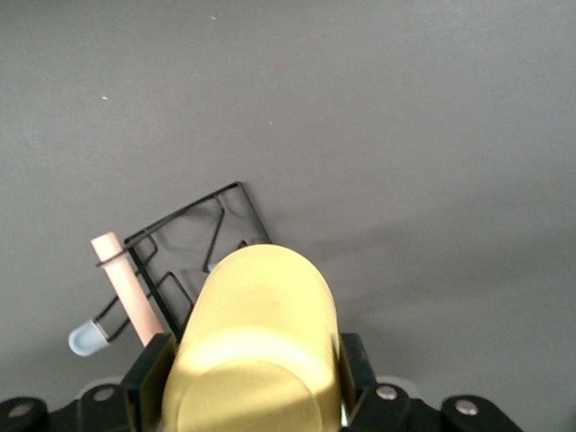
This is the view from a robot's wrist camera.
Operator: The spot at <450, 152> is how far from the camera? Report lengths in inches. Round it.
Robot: It's roughly 16 inches from the lens.
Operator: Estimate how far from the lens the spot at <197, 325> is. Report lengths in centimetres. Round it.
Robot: Close to 14 centimetres.
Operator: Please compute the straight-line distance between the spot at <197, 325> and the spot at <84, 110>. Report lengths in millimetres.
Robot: Close to 335 millimetres.
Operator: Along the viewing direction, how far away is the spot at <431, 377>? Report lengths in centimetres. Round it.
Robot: It's roughly 45 centimetres from the lens.
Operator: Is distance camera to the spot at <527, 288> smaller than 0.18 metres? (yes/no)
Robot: No.
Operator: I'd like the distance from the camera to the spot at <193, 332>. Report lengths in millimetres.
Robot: Roughly 140 millimetres.
